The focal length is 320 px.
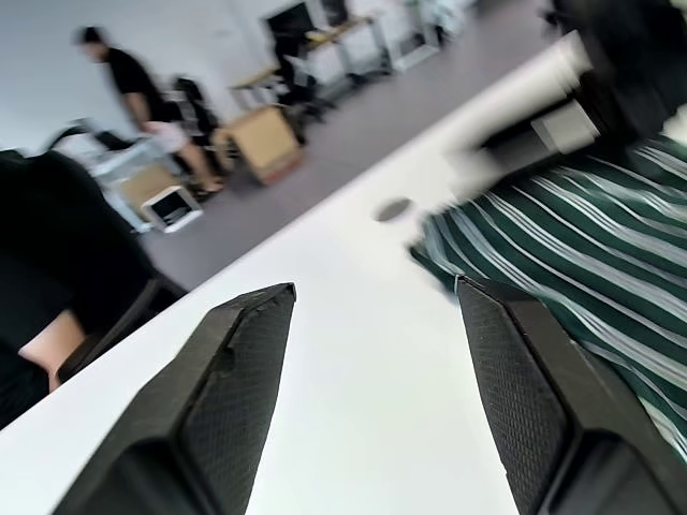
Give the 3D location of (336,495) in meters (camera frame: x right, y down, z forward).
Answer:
(-0.011, 0.142, 0.210)

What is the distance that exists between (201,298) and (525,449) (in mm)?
483

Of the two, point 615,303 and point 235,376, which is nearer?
point 235,376

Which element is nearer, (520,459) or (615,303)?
(520,459)

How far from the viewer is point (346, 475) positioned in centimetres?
21.6

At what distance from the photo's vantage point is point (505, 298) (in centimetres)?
7.4

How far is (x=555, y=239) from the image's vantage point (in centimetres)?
26.6

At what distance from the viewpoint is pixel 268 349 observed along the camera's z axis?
0.08 metres

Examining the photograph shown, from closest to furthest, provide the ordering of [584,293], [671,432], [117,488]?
[117,488]
[671,432]
[584,293]

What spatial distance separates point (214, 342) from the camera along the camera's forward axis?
6.4 cm

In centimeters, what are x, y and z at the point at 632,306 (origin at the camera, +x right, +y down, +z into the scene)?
(18.6, 2.1, 21.6)

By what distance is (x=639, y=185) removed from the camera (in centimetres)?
27.0

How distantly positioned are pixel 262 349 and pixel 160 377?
22 millimetres

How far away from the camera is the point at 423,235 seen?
362 millimetres

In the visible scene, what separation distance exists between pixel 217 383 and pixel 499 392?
0.198 ft

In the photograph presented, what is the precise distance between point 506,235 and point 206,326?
0.922 ft

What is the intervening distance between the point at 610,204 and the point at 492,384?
0.890 feet

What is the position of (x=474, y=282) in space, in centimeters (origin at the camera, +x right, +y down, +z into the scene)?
(3.4, 0.2, 9.0)

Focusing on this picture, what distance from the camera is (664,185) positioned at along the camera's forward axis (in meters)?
0.26

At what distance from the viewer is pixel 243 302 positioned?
3.11 inches

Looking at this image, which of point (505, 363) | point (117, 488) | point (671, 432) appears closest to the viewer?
point (117, 488)

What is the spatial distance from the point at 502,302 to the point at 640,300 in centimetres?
21.3

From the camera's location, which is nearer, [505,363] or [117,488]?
[117,488]
